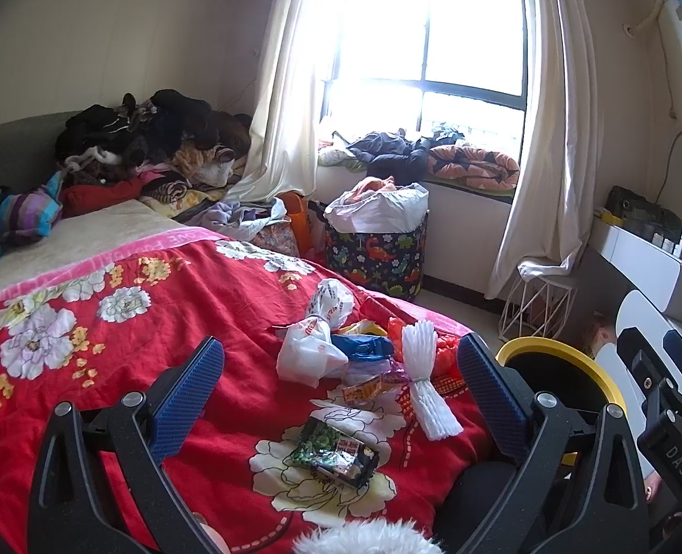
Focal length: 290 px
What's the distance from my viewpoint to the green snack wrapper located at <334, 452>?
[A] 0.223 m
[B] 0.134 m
[A]
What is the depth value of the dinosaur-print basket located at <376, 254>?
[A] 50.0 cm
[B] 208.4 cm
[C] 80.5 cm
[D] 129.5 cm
[D]
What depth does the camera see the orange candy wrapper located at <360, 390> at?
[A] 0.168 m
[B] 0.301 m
[B]
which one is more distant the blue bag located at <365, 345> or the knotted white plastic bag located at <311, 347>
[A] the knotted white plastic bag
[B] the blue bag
[B]
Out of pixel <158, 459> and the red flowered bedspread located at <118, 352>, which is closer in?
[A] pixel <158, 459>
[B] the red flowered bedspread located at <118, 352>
[A]
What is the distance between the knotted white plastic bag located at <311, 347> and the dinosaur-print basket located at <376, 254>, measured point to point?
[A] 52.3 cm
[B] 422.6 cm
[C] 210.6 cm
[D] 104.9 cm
[D]
